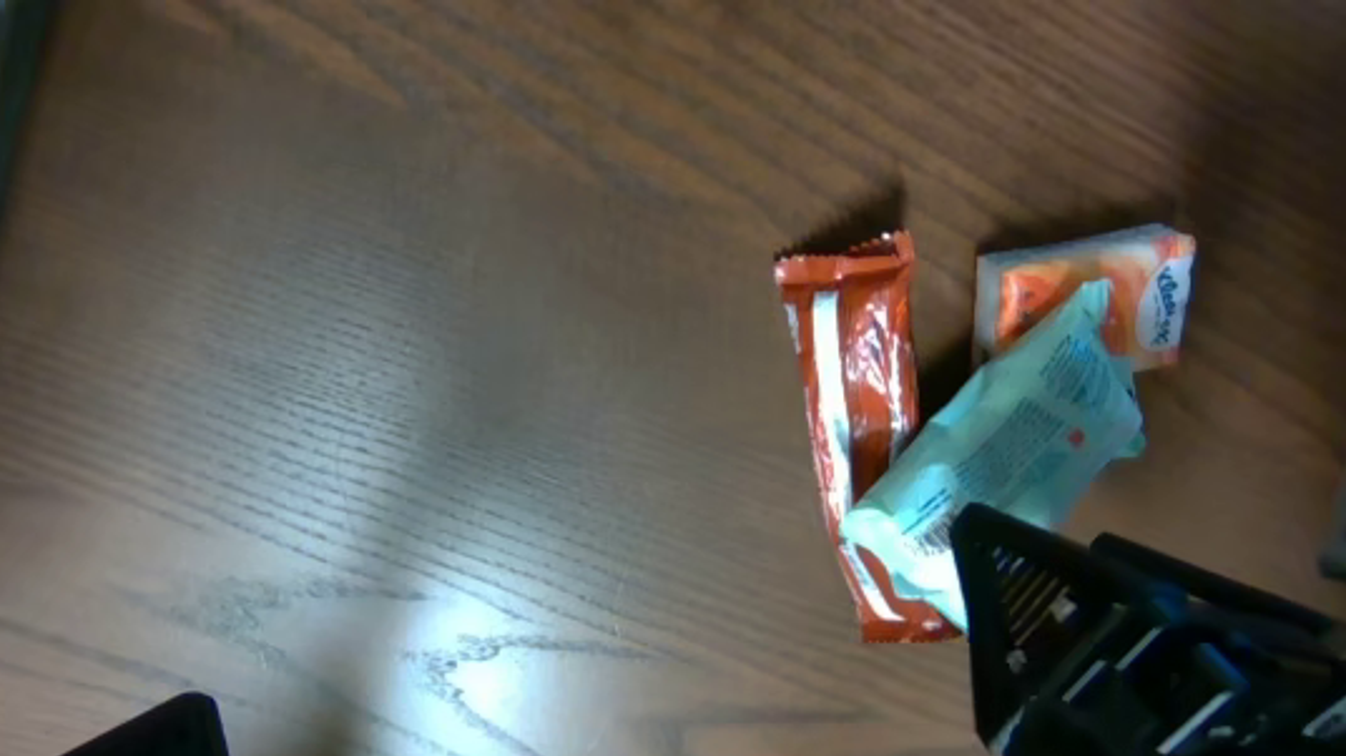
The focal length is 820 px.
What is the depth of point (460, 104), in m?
0.284
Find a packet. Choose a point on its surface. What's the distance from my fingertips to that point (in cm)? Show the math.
Where the fingertips would meet: at (605, 742), depth ~ 9.5 cm
Packet: at (1013, 450), depth ~ 28.9 cm
Ahead = object depth - fingertip depth = 28.9 - 9.5 = 19.4 cm
Right of the fingertips ~ 14.3 cm
Down from the fingertips ~ -3.5 cm
Straight-line distance = sqrt(ahead**2 + right**2 + down**2) = sqrt(19.4**2 + 14.3**2 + (-3.5)**2) = 24.4 cm
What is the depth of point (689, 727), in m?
0.386
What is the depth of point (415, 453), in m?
0.327
